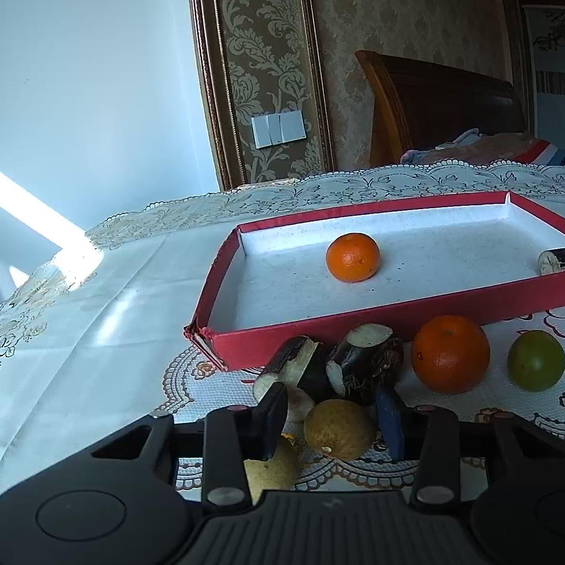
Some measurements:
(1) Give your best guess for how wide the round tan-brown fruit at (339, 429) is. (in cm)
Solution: The round tan-brown fruit at (339, 429) measures 3.1 centimeters across.
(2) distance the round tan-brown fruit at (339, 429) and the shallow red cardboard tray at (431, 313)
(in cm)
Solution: The distance separating the round tan-brown fruit at (339, 429) and the shallow red cardboard tray at (431, 313) is roughly 9.7 centimeters.
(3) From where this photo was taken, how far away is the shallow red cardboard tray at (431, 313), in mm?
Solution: The estimated depth of the shallow red cardboard tray at (431, 313) from the camera is 202 millimeters.
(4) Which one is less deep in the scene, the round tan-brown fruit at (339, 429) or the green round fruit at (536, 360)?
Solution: The nearer to the camera, of the round tan-brown fruit at (339, 429) and the green round fruit at (536, 360), is the round tan-brown fruit.
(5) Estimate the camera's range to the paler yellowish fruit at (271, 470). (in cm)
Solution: In this image, the depth of the paler yellowish fruit at (271, 470) is roughly 12.6 centimeters.
